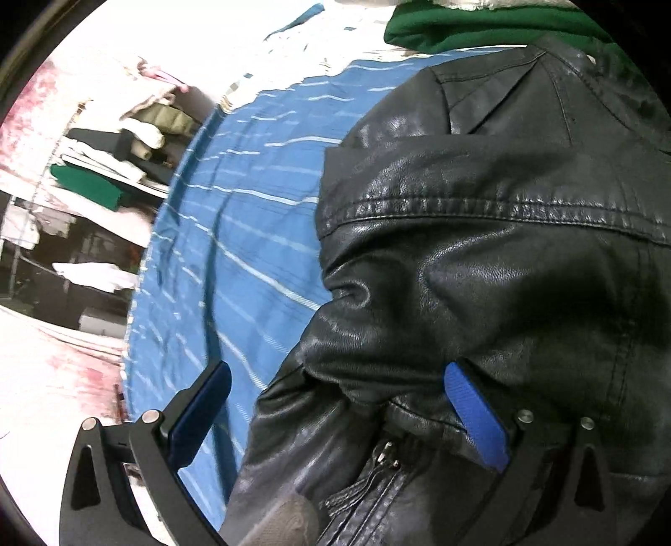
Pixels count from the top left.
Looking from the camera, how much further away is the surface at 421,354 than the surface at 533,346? around 2.6 centimetres
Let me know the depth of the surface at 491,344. around 8.0 centimetres
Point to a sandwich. no sandwich visible
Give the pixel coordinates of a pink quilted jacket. not in the image
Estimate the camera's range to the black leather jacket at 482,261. around 7.6 centimetres
